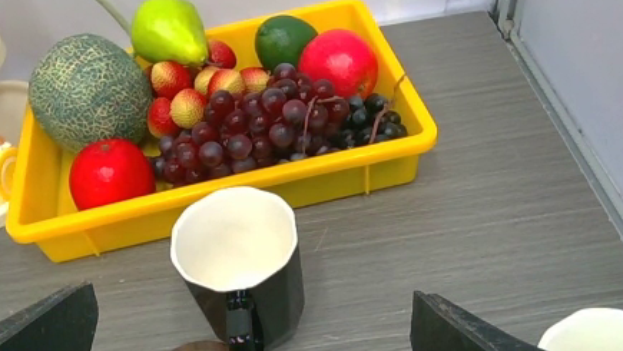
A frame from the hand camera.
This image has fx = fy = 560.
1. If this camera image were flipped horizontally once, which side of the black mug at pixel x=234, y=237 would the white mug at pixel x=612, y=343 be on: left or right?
Left
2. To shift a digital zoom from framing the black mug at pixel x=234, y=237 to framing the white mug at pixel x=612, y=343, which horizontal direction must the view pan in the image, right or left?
Right
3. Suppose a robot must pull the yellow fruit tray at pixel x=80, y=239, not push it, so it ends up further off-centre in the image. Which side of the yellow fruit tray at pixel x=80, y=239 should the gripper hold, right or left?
Left
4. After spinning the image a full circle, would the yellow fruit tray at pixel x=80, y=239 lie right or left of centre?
Left
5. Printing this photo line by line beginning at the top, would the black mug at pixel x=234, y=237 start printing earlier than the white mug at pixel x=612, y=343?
Yes
